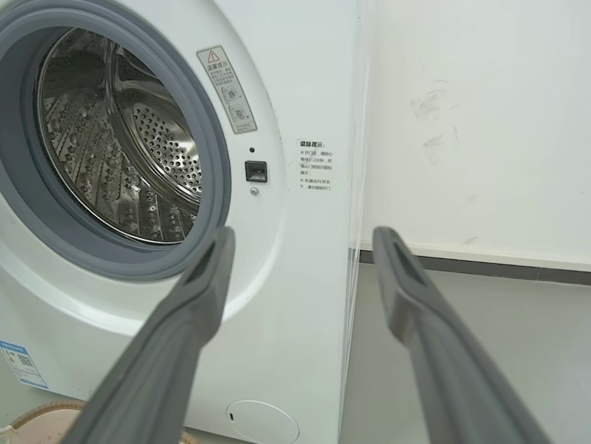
In this image, the depth of the point at (542, 92) is roughly 753 mm.
A straight line from the point at (241, 60) to the white wall at (500, 107) would be 710 mm long.
Comparing the point at (120, 159) and the point at (303, 244), the smaller distance from the camera belongs to the point at (303, 244).
Of the point at (553, 386) and the point at (409, 42), the one in front from the camera's view is the point at (553, 386).
Between the point at (553, 386) and the point at (303, 244), the distance is 647 mm.
Of the two, the point at (241, 60) and the white wall at (500, 107), the one nearest the camera is the point at (241, 60).
The real-world distance between the point at (542, 92) and the point at (120, 159) is approximately 949 mm.
